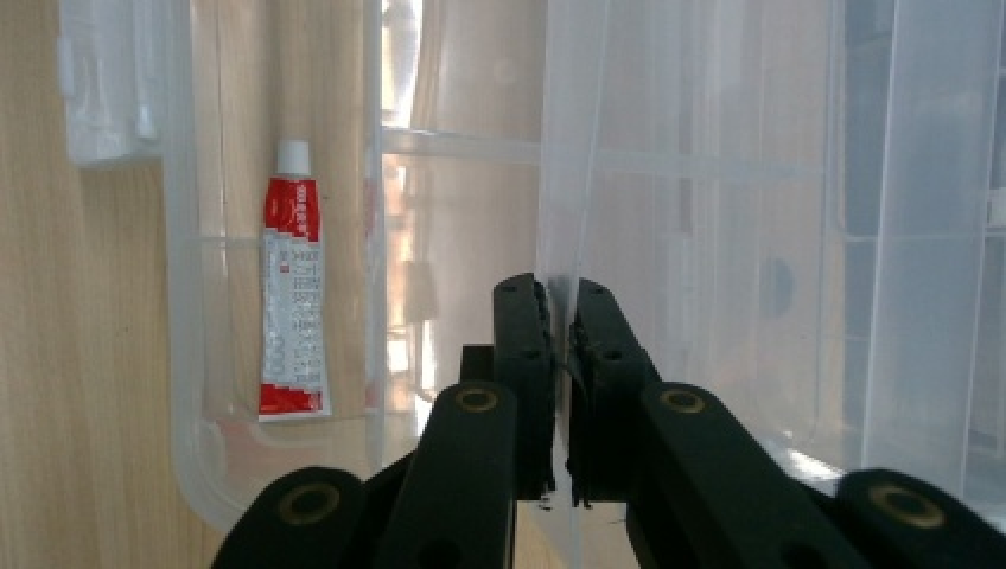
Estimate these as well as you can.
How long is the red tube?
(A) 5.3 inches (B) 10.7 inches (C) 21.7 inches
A

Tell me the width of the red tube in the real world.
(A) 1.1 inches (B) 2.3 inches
A

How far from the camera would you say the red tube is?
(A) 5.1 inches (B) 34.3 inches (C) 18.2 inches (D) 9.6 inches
D

